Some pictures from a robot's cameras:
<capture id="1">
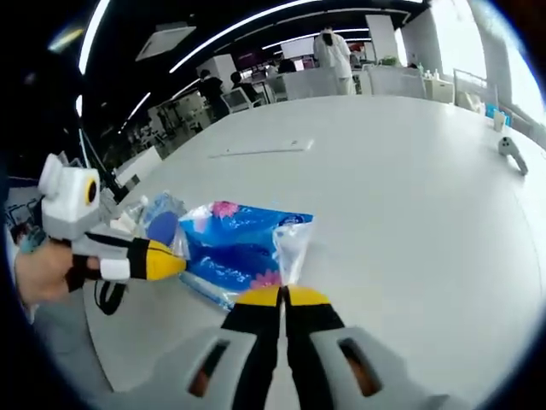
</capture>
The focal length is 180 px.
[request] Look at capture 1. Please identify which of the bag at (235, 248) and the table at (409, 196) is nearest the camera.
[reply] bag
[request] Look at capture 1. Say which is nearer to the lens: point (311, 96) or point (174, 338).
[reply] point (174, 338)
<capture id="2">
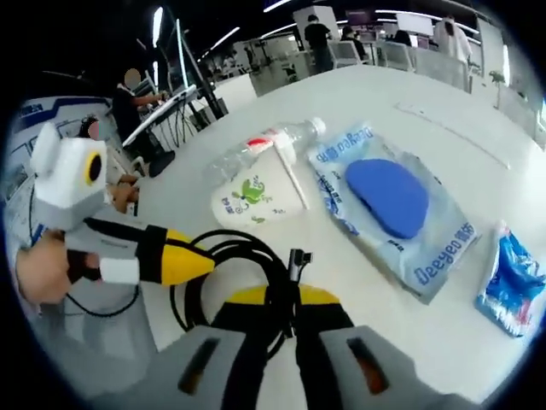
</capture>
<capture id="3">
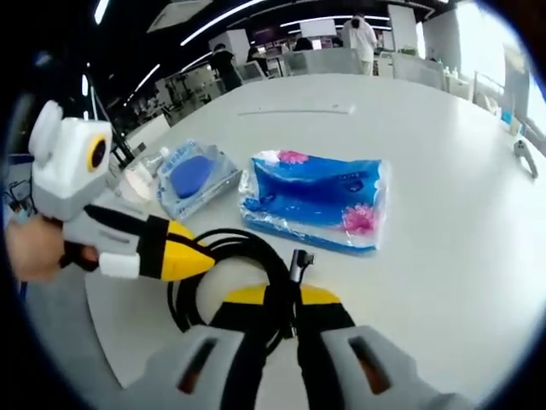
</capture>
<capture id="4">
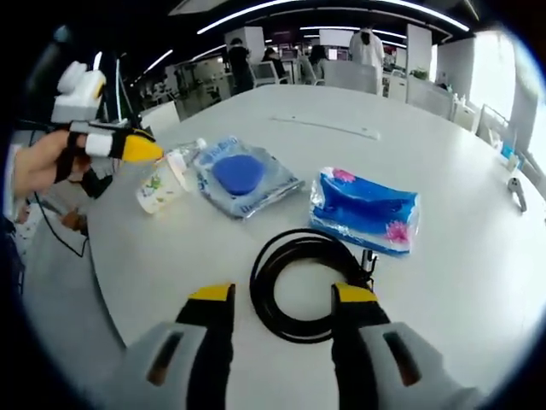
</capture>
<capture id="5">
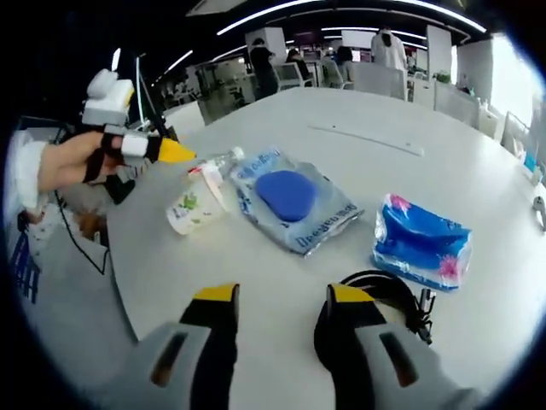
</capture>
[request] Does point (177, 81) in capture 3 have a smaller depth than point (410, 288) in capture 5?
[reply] No.
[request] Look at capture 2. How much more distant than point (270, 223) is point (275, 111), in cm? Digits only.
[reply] 21
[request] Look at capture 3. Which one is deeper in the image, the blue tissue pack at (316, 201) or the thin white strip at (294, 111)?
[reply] thin white strip
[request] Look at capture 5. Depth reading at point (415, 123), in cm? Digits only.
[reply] 41
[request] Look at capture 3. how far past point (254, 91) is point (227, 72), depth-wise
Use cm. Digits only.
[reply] 186
